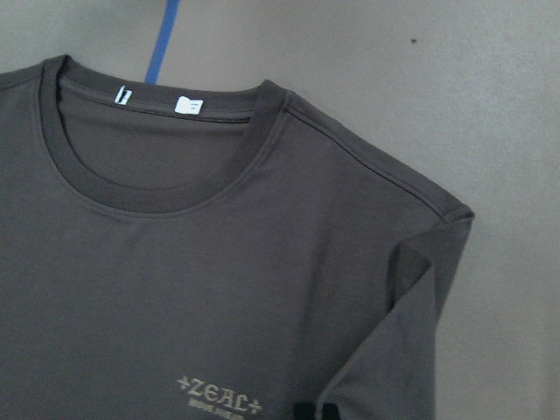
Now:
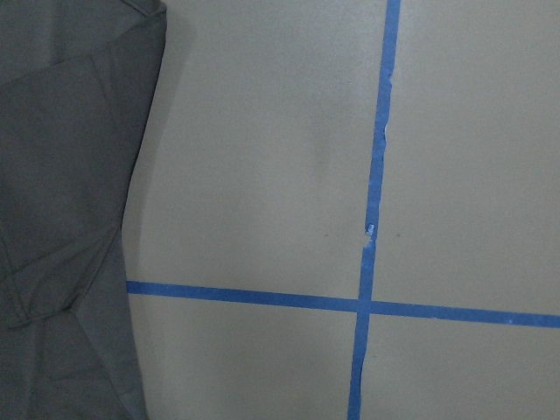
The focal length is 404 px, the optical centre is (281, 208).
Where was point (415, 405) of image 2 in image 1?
out of view
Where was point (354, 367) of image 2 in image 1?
out of view
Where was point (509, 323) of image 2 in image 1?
out of view
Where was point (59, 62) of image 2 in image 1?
[319, 251]
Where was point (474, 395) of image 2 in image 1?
out of view
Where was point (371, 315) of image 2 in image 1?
out of view
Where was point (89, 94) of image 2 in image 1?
[352, 294]
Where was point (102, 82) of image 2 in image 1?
[370, 282]
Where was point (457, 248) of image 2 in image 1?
out of view
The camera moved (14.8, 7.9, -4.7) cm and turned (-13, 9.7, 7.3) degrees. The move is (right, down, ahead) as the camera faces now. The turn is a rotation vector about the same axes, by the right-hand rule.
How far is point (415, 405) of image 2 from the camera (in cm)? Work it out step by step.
Match in image 1: out of view, so can't triangulate
Estimated depth ≈ 31.0 cm
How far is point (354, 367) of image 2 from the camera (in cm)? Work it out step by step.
Match in image 1: out of view, so can't triangulate
Estimated depth ≈ 31.0 cm
